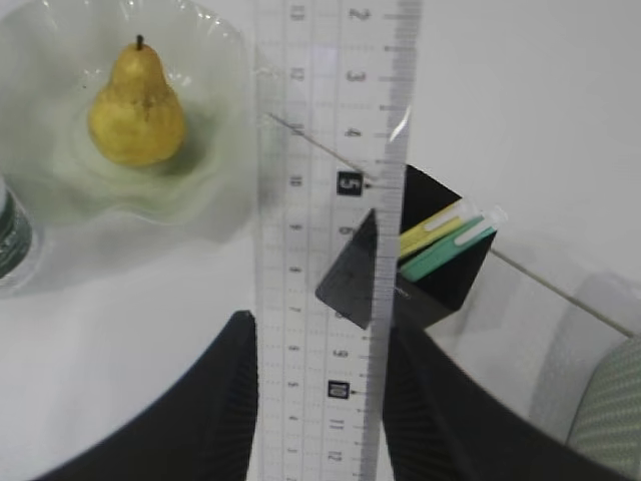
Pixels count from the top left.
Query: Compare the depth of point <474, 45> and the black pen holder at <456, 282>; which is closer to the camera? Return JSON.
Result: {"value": "black pen holder at <456, 282>"}
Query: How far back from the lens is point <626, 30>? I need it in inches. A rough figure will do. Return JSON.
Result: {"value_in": 24}
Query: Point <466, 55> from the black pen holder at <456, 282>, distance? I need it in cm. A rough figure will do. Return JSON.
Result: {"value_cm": 32}
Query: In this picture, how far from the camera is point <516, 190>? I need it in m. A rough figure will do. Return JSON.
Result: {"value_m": 0.46}
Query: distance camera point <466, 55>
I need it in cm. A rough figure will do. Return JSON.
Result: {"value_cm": 53}
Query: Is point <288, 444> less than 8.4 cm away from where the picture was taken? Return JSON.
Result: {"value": false}
